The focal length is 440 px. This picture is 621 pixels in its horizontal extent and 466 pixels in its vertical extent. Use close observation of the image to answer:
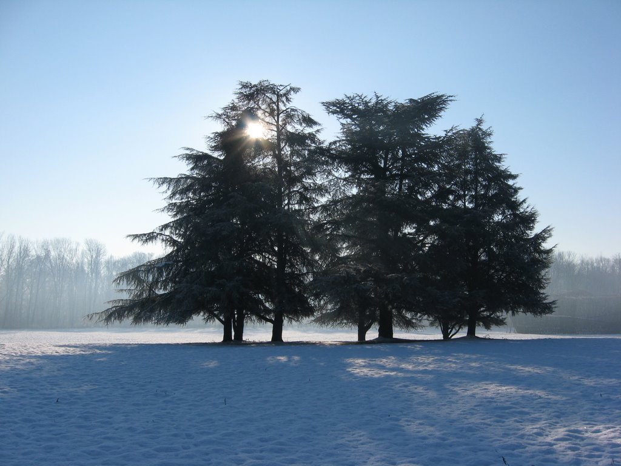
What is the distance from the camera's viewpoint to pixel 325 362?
13.5 m

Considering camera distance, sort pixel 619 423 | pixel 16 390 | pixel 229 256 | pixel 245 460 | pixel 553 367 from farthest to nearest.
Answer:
1. pixel 229 256
2. pixel 553 367
3. pixel 16 390
4. pixel 619 423
5. pixel 245 460

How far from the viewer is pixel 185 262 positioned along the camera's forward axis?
21484mm

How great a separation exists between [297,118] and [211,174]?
17.9 ft

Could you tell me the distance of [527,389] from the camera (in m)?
9.17

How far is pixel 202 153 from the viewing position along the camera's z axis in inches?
882

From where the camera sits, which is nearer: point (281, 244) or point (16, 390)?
point (16, 390)

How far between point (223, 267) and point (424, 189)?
10460 mm

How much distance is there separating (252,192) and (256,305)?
5500 mm

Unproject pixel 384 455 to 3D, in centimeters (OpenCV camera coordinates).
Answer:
(101, 301, 591)

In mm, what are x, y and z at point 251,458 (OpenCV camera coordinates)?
(-785, 3021, 5848)

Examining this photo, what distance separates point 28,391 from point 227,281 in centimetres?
1100

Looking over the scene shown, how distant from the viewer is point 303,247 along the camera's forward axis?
2223 centimetres

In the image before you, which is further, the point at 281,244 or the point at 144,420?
the point at 281,244

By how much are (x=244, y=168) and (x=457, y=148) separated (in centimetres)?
1127

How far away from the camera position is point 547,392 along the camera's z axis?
8.86 m

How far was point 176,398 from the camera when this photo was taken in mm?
9125

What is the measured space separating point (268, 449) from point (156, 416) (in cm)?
272

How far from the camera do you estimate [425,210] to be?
20.6 meters

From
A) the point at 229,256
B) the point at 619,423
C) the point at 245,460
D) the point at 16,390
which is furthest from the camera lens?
the point at 229,256

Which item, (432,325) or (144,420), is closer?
(144,420)

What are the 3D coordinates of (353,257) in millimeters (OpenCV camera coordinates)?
(2103, 1208, 21453)

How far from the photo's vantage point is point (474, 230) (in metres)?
20.6
